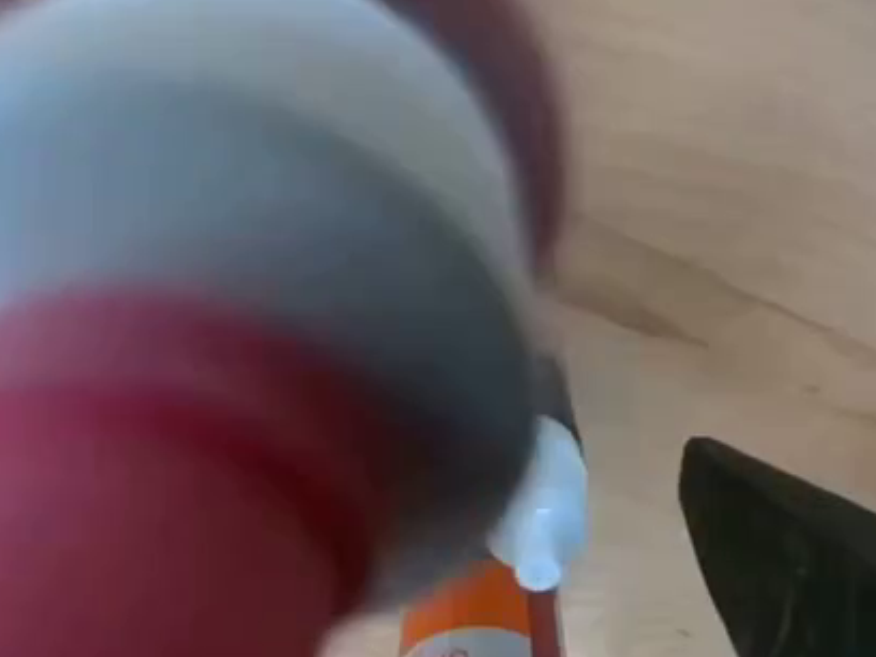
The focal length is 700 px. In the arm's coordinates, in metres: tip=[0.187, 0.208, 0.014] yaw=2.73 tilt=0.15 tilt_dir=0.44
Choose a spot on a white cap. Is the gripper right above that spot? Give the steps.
White cap: at (535, 542)
Going straight down, the gripper lands at: (497, 462)
Gap right in the image ≈ 0.005 m
Gap up in the image ≈ 0.001 m
Image right, in the arm's axes = (cos(yaw), sin(yaw)) = (cos(2.73), sin(2.73)) = (-0.916, 0.400)
Image up, in the arm's axes = (-sin(yaw), cos(yaw)) = (-0.400, -0.916)
Move = gap right · image right + gap up · image up = 0.005 · (-0.916, 0.400) + 0.001 · (-0.400, -0.916) = (-0.005, 0.001) m
Target = tip + move = (0.187, 0.208) + (-0.005, 0.001) = (0.182, 0.209) m
Distance to move = √((-0.005)² + 0.001²) = 0.005 m
Lined up (within 0.02 m)? 0.005 < 0.02, so yes
